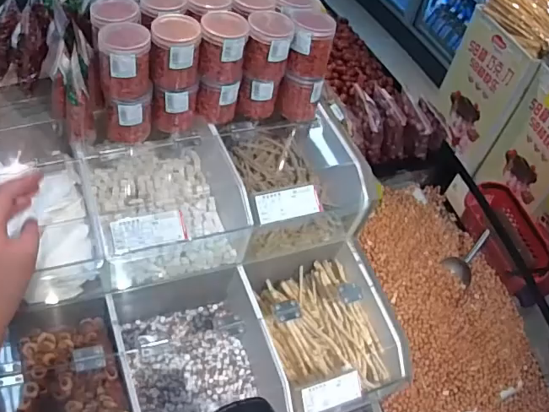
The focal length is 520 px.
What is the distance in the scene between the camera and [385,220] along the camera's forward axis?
1.229 m

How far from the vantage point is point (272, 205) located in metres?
0.706

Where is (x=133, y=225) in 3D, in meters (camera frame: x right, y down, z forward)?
(-0.175, 0.024, 0.629)

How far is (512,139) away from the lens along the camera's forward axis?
2349 mm

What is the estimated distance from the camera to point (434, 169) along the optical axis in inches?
55.78

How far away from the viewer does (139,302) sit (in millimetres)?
785

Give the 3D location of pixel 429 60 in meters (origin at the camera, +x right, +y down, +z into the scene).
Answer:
(0.967, -0.851, 2.946)

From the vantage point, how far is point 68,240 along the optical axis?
25.62 inches

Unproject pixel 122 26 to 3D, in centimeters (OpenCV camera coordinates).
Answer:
(-18.3, -23.2, 61.5)

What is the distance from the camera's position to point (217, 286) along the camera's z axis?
82.4cm

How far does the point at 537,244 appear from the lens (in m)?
2.004

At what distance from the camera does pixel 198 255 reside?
72.3 centimetres

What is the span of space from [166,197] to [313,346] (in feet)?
1.063
